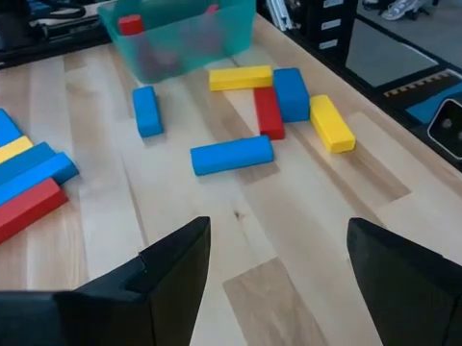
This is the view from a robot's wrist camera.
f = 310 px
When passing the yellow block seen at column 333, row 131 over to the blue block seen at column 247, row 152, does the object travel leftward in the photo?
Yes
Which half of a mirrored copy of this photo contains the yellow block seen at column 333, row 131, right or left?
Left
